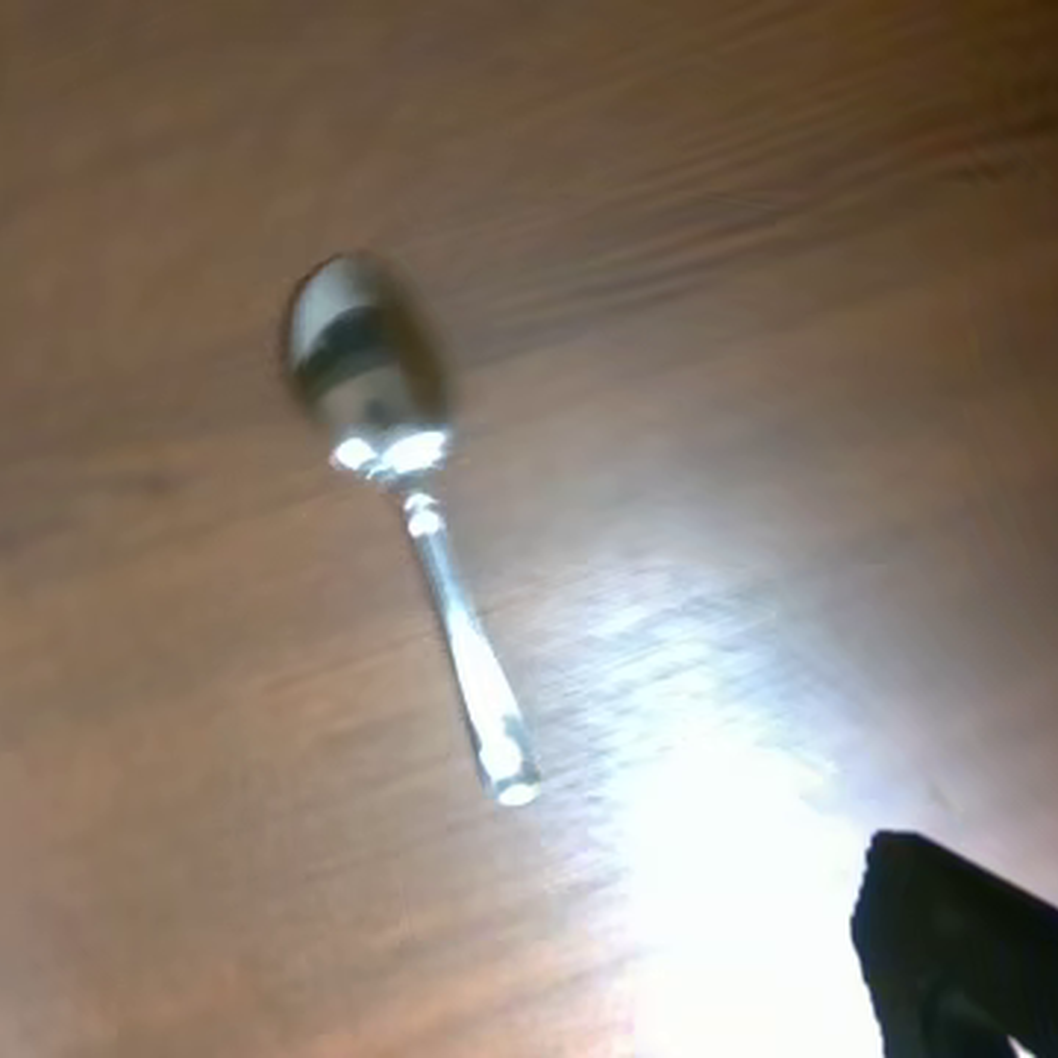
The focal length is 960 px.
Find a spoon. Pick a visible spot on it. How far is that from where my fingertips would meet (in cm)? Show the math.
Where the fingertips would meet: at (389, 875), depth ≈ 9.5 cm
Spoon: at (362, 368), depth ≈ 28.2 cm
Forward = object depth - fingertip depth = 28.2 - 9.5 = 18.7 cm
Right of the fingertips ≈ -0.8 cm
Down from the fingertips ≈ -8.1 cm
Total distance = √(forward² + right² + down²) = √(18.7² + (-0.8)² + (-8.1)²) = 20.4 cm
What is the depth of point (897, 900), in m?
0.087
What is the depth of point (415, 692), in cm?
31.9
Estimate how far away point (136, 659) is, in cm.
30.3
